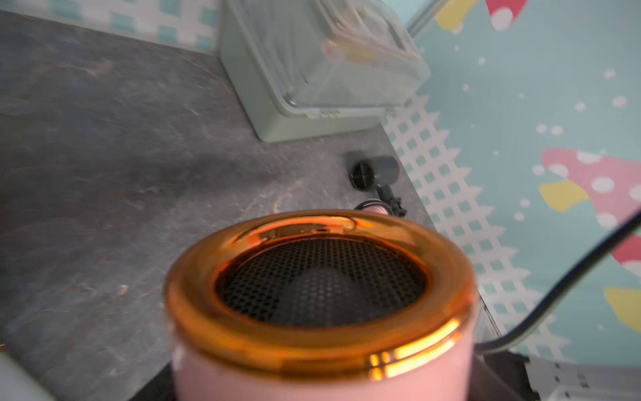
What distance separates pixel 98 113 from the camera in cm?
27.3

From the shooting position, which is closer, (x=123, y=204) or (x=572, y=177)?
(x=123, y=204)

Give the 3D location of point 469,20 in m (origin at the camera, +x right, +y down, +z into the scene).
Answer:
(0.391, -0.435, 0.599)

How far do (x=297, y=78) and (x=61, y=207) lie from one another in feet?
0.962

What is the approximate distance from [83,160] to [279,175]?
24.4cm

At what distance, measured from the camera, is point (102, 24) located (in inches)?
13.36

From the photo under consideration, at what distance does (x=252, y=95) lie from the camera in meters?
0.376

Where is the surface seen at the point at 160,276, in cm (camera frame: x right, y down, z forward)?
(-18.1, 8.5, 24.7)

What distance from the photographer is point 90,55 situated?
29.4 centimetres

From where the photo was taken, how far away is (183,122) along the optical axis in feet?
1.098

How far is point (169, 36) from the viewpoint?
1.308 ft

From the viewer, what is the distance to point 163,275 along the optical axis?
249 mm

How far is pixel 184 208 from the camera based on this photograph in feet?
0.948

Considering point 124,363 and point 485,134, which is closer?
point 124,363

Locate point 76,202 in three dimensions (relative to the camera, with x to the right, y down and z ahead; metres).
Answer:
(-0.254, 0.007, 0.230)

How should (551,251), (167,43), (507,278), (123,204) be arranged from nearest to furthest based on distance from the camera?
(123,204)
(167,43)
(551,251)
(507,278)

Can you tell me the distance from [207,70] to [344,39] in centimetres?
26.0

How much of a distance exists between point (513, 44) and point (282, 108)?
61.5cm

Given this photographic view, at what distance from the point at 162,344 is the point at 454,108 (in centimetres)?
79.4

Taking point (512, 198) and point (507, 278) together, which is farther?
point (507, 278)

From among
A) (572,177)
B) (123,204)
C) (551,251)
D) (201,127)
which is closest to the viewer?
(123,204)

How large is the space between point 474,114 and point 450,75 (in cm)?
12.9

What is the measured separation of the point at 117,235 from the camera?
0.239 m
